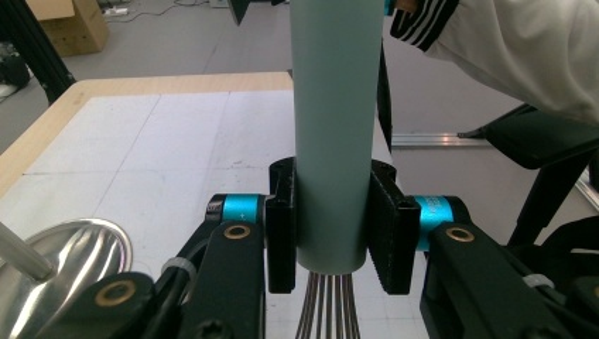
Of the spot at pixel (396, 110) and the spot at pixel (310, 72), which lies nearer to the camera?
spot at pixel (310, 72)
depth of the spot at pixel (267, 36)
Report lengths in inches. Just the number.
92.2
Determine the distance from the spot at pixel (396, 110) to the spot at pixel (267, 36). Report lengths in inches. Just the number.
50.1
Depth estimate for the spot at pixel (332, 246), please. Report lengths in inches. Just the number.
3.6
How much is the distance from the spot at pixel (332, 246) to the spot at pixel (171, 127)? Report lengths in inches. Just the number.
17.8
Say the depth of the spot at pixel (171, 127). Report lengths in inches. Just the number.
19.0
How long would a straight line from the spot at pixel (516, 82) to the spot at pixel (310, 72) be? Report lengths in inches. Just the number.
14.1
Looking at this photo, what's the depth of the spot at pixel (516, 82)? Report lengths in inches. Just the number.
13.3
